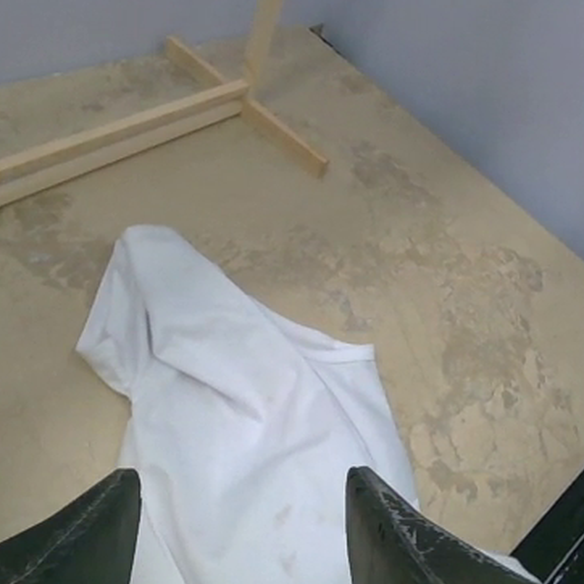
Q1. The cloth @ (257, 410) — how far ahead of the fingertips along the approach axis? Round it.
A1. 24 centimeters.

